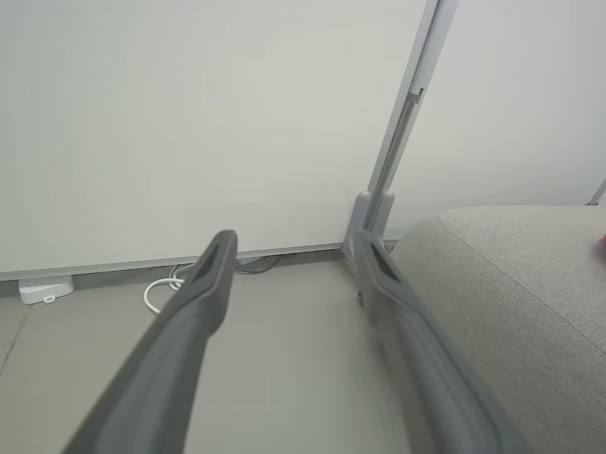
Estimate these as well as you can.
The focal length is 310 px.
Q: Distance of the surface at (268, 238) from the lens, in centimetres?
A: 76.4cm
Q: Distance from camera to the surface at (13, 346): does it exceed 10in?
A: Yes
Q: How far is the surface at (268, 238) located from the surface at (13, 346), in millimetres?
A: 524mm
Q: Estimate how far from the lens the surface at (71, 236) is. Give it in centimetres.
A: 58.4cm
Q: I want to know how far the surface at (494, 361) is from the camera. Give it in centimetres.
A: 37.6cm
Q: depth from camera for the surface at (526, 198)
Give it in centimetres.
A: 107.1cm
